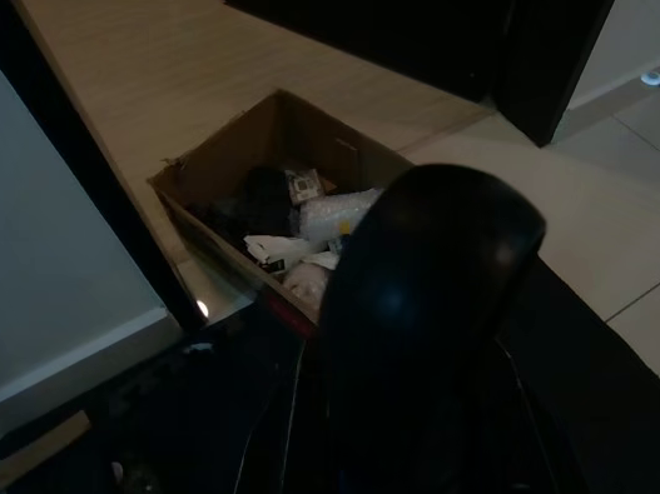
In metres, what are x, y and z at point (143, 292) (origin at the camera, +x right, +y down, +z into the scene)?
(-0.261, 0.063, 0.716)

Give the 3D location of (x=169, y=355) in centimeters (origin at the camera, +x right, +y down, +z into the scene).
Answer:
(-25.0, 17.0, 79.8)

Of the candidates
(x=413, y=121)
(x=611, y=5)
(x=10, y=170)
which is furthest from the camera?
(x=413, y=121)

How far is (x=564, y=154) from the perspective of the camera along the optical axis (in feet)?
3.314

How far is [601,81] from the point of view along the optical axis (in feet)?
3.192

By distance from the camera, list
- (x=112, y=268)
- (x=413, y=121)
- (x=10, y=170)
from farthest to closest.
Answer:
(x=413, y=121) → (x=112, y=268) → (x=10, y=170)

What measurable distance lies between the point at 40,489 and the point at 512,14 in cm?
109.4

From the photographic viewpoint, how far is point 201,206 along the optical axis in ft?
2.917

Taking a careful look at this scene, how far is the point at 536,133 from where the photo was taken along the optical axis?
102.4 cm

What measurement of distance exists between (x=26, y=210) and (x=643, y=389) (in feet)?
2.772

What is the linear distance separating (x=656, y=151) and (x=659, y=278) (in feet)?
1.014

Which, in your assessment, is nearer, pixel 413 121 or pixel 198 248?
pixel 198 248

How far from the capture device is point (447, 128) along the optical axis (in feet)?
3.519

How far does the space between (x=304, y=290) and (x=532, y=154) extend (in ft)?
1.885

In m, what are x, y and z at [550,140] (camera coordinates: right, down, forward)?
(0.453, -0.219, 1.027)

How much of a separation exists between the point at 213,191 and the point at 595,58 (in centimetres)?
73.6

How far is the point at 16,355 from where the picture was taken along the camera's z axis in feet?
2.218

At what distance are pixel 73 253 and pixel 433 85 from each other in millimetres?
849

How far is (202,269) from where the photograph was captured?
0.896 m

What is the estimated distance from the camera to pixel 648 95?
3.594 feet

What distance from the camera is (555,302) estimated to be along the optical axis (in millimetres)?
827

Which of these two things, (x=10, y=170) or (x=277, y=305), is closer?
(x=10, y=170)
